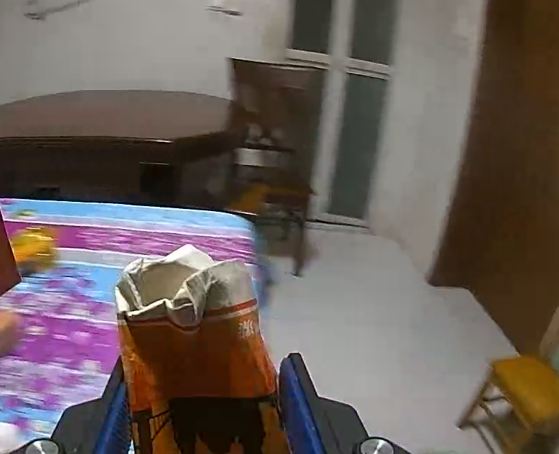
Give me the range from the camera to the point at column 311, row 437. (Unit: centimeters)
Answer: The point at column 311, row 437 appears at a camera distance of 8.1 centimeters.
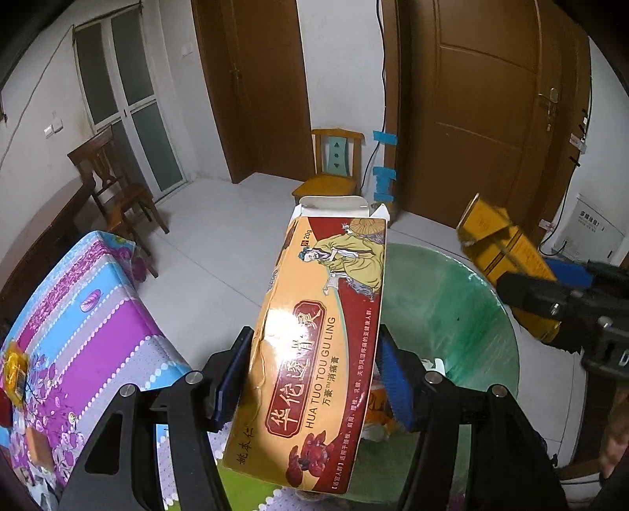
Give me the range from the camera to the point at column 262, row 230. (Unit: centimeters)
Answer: The point at column 262, row 230 appears at a camera distance of 136.7 centimeters.
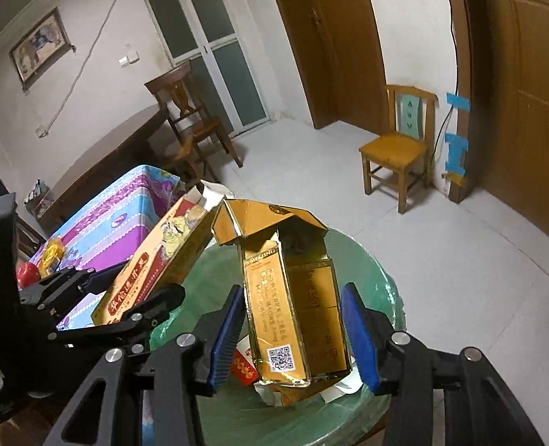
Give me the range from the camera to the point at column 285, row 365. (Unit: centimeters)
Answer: The point at column 285, row 365 appears at a camera distance of 9.6 centimeters.
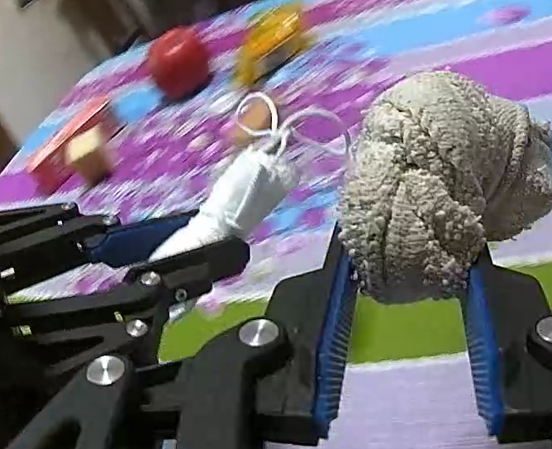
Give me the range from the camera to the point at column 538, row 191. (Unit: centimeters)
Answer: The point at column 538, row 191 appears at a camera distance of 11.9 centimeters.
